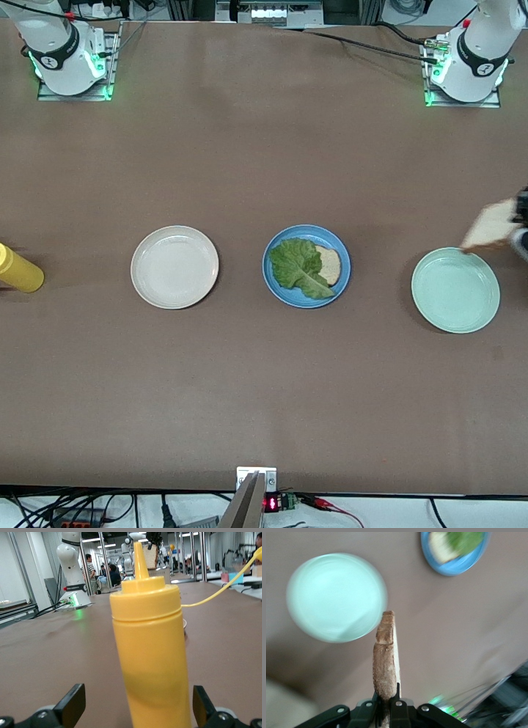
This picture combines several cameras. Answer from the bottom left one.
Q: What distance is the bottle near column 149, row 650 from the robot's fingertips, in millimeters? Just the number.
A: 45
